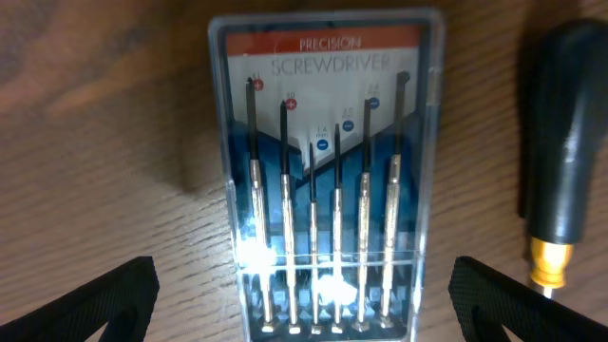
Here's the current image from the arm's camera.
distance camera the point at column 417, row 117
approximately 11.1 centimeters
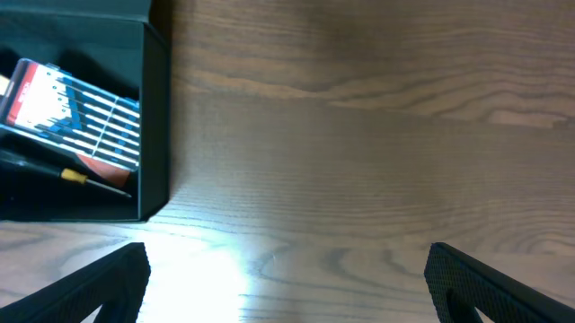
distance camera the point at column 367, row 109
approximately 36.8 centimeters
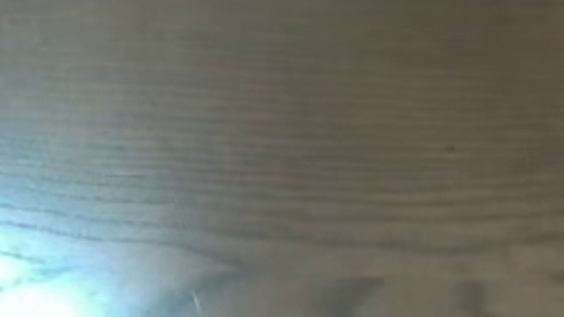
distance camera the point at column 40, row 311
approximately 34.8 centimeters
